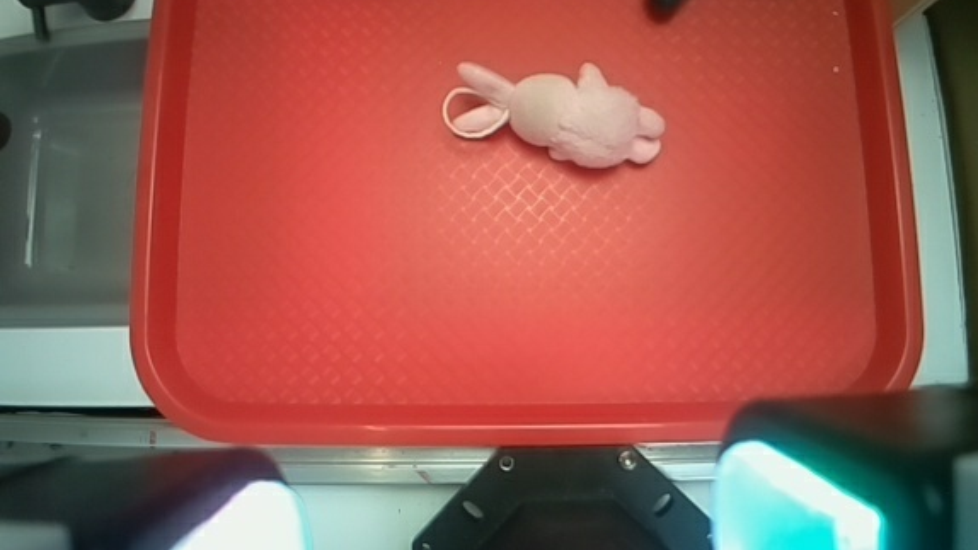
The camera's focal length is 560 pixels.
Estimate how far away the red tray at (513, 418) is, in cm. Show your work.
Actual size ~ 41.2 cm
Edge pixels: (140, 167), (905, 167)
Apparent size = 905 - 140 = 765 px
Distance = focal length * actual size / apparent size = 560 * 41.2 / 765 = 30.2 cm
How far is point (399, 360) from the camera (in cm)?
29.2
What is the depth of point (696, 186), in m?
0.304
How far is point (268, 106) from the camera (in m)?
0.303
